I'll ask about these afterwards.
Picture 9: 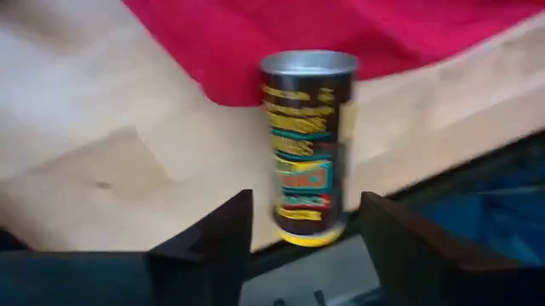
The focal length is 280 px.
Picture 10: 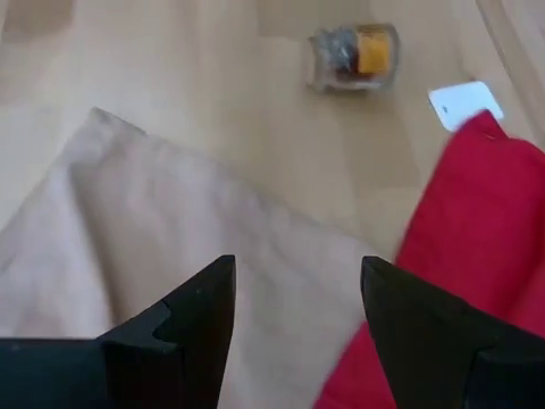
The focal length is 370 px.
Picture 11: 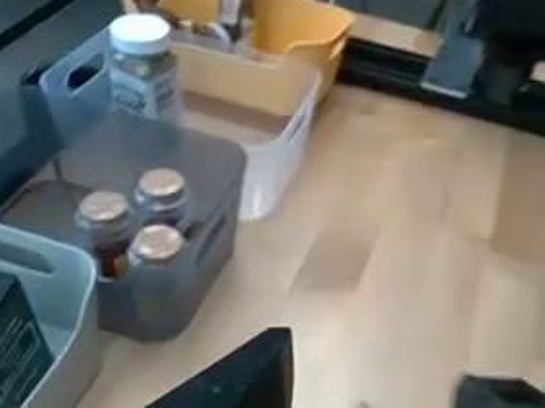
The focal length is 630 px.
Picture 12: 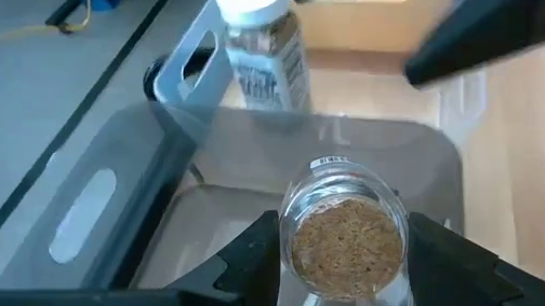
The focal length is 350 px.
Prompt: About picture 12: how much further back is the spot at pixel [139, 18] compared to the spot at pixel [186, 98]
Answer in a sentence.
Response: Subtracting the depth of the spot at pixel [186, 98] from that of the spot at pixel [139, 18] gives 75.2 inches.

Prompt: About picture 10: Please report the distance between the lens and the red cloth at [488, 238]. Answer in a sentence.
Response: The depth at the red cloth at [488, 238] is 9.0 inches.

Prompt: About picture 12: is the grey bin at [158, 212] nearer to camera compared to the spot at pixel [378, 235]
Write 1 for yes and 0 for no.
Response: 0

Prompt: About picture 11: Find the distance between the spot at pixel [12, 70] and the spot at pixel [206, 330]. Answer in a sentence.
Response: The spot at pixel [12, 70] and the spot at pixel [206, 330] sit about 81.4 inches from each other.

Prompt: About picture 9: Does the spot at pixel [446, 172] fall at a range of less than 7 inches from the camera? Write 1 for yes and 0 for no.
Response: 0

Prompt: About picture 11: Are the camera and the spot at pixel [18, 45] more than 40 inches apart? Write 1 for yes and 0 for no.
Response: 1

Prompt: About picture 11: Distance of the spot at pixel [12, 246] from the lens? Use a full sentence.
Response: The camera's distance to the spot at pixel [12, 246] comes out to 15.7 inches.

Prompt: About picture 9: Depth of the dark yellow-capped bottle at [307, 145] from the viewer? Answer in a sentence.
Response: The depth of the dark yellow-capped bottle at [307, 145] is 5.5 inches.

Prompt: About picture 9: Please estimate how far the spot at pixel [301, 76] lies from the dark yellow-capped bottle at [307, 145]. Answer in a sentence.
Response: The Euclidean distance from the spot at pixel [301, 76] to the dark yellow-capped bottle at [307, 145] measures 1.4 inches.

